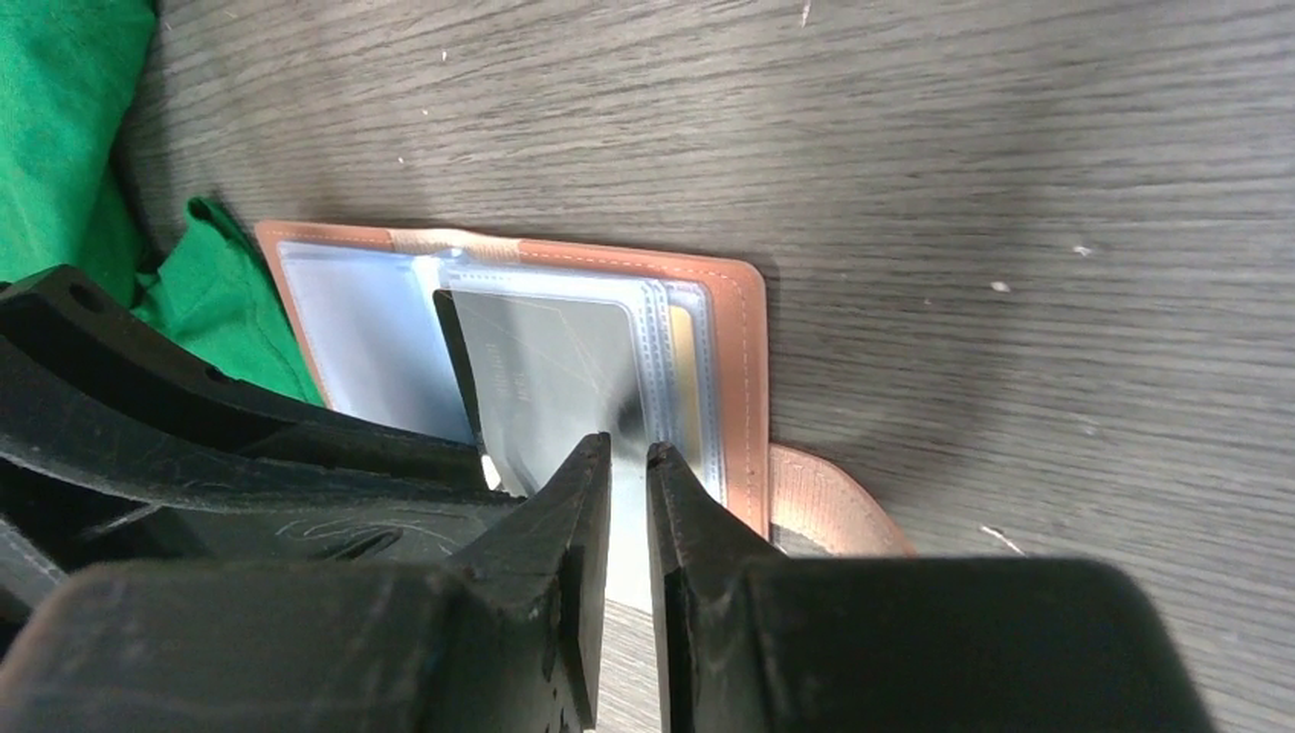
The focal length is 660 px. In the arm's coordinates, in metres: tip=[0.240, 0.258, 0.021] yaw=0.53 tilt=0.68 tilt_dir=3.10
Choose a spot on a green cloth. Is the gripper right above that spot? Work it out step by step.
Green cloth: at (74, 41)
Spot straight below the gripper: (641, 441)
Gap right in the image ≈ -0.175 m
Gap up in the image ≈ 0.079 m
Image right, in the arm's axes = (cos(yaw), sin(yaw)) = (cos(0.53), sin(0.53)) = (0.863, 0.506)
Image up, in the arm's axes = (-sin(yaw), cos(yaw)) = (-0.506, 0.863)
Move = gap right · image right + gap up · image up = -0.175 · (0.863, 0.506) + 0.079 · (-0.506, 0.863) = (-0.191, -0.020) m
New position = tip + move = (0.240, 0.258) + (-0.191, -0.020) = (0.049, 0.238) m
Distance to move = √((-0.191)² + (-0.020)²) = 0.192 m
Lined up (within 0.02 m)? 0.192 ≥ 0.02, so no
